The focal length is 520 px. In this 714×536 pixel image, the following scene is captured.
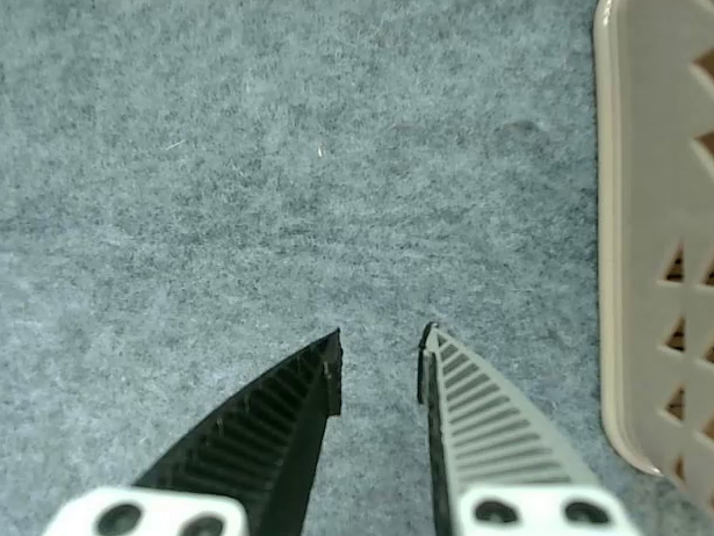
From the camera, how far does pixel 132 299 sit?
16.0 cm

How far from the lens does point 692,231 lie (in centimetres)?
11.7

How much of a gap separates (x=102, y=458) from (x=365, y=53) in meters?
0.147

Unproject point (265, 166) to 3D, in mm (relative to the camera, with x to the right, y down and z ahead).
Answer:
(-28, -31, 160)

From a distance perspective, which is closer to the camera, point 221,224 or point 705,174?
point 705,174

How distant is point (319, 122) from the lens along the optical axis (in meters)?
0.160

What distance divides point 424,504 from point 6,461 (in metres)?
0.129

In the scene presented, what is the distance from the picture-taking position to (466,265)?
15.8 centimetres

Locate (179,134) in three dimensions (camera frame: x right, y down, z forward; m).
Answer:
(-0.054, -0.041, 0.161)

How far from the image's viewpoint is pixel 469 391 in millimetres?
106

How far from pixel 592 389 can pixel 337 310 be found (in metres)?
0.079

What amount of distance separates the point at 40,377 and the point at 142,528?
11.8 cm

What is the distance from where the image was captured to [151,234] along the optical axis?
0.525 ft

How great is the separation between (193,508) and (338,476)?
96mm

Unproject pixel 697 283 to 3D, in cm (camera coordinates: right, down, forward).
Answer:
(7.4, 0.3, 11.6)

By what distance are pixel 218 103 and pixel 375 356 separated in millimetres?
91

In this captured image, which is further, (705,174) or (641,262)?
(641,262)

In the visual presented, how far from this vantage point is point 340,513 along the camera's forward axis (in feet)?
0.518

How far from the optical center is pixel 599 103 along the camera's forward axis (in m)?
0.155

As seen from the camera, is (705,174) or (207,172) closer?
(705,174)

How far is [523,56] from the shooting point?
15.9cm
